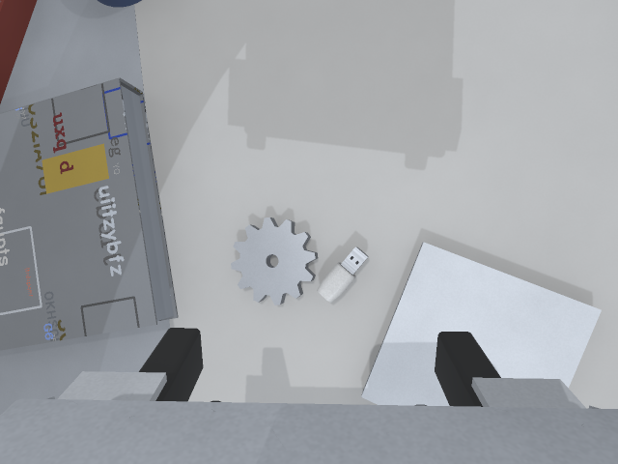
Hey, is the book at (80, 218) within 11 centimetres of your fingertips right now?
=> nope
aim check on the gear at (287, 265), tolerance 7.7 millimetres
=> nope
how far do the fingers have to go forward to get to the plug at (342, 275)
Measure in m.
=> around 0.08 metres
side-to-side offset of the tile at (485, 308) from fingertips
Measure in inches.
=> right by 3 inches
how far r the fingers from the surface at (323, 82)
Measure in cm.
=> around 15 centimetres
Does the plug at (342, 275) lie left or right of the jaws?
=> right
